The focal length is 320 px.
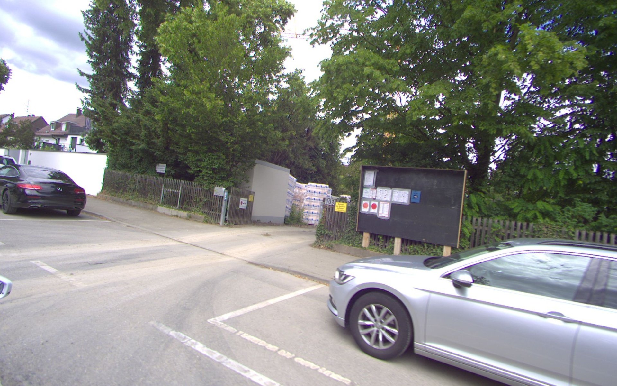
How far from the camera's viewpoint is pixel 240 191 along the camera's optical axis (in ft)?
40.2

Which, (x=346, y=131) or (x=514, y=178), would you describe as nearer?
(x=514, y=178)

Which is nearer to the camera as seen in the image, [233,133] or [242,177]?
[233,133]

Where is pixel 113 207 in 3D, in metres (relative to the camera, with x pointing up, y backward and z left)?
(-0.25, -13.09, 8.10)

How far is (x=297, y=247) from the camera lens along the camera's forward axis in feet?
29.2

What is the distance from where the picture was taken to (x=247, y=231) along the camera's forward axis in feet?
36.1

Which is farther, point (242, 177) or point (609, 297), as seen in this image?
point (242, 177)

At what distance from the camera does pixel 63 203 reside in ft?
30.3

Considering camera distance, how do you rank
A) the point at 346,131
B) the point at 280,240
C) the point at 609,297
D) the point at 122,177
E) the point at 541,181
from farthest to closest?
the point at 122,177 → the point at 280,240 → the point at 346,131 → the point at 541,181 → the point at 609,297

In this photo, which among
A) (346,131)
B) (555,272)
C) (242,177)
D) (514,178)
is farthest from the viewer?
(242,177)

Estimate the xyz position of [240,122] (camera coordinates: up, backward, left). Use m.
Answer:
(2.78, -11.49, 2.51)

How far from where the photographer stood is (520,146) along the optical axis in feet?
25.5

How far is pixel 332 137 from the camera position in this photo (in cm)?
880

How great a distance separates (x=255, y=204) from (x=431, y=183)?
28.3 feet

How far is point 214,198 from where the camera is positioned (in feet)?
40.3

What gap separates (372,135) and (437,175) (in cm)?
305

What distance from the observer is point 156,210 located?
13425mm

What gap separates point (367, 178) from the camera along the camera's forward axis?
8.53 meters

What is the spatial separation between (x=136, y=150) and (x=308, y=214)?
1009 centimetres

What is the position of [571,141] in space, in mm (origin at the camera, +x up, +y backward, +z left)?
(1204, -6591, -5437)

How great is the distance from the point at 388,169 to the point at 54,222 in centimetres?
916

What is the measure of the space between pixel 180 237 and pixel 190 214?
352cm

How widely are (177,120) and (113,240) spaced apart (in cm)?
630
